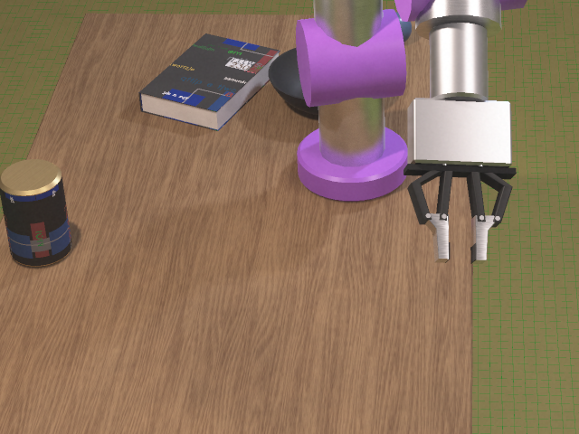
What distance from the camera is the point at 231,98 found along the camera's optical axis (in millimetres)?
2167

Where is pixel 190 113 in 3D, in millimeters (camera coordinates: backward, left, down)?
(-2166, 132, -138)

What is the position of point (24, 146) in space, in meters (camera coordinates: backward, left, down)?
(-3.440, 0.560, -0.150)

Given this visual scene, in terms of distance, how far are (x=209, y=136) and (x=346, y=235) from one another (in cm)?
29.2

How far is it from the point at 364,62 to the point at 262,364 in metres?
0.393

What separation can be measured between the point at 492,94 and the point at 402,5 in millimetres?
1987

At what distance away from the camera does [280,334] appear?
180.7 centimetres

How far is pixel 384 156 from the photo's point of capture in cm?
202.7

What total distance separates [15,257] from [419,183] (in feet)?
2.034

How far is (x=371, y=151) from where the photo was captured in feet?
6.582

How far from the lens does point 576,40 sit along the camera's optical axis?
146.04 inches

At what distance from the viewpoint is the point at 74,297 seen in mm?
1876

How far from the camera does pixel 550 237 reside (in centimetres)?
309.8

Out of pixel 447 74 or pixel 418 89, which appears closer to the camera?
pixel 447 74

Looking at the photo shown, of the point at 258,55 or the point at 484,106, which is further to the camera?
the point at 258,55

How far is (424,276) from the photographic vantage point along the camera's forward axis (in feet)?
6.175

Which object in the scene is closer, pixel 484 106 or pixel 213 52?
pixel 484 106
